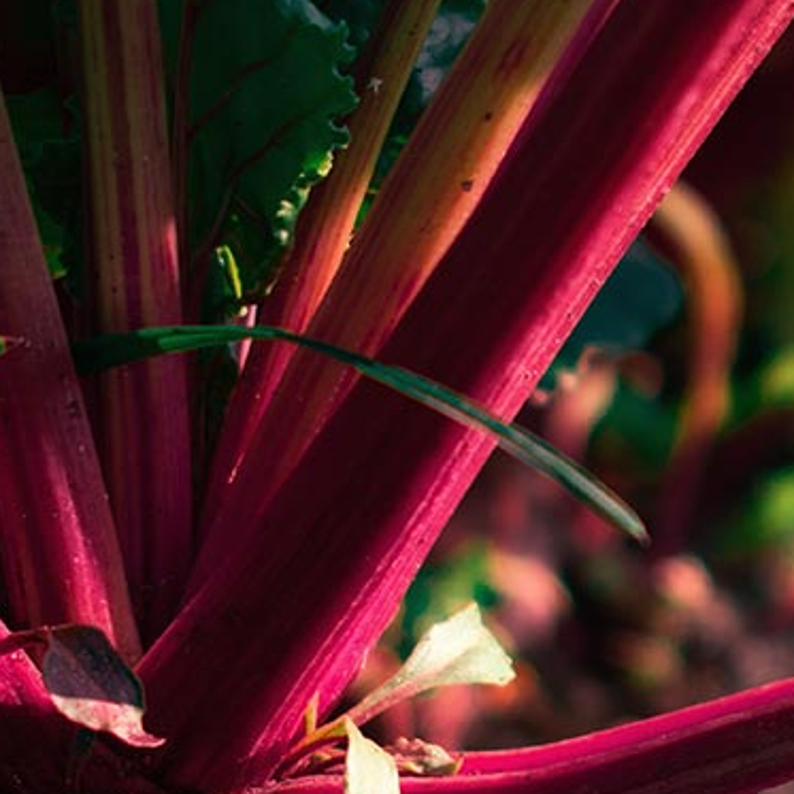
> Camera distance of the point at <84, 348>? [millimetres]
Depth: 346 millimetres.
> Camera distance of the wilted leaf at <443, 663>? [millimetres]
Depth: 360 millimetres.
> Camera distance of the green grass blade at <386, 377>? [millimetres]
Depth: 325 millimetres.
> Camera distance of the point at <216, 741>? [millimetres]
Depth: 354 millimetres.
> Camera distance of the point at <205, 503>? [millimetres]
Depth: 369 millimetres.
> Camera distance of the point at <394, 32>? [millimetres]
Depth: 363 millimetres.
